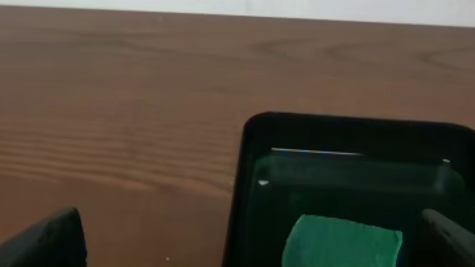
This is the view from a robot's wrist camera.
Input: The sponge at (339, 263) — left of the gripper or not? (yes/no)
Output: no
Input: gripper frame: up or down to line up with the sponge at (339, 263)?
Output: down
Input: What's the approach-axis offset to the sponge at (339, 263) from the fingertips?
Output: 9.3 centimeters
